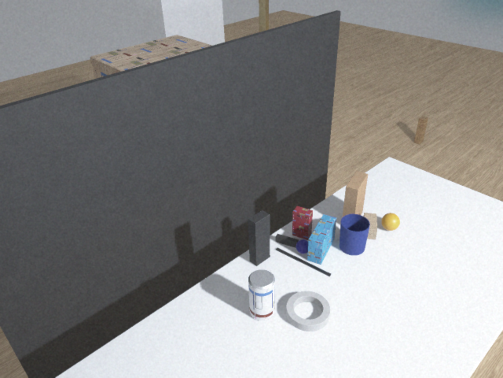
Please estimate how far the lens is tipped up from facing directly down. roughly 56 degrees
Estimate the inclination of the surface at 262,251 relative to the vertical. roughly 0 degrees
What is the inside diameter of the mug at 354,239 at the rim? roughly 8.0 cm
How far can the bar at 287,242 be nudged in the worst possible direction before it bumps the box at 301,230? roughly 3.4 cm
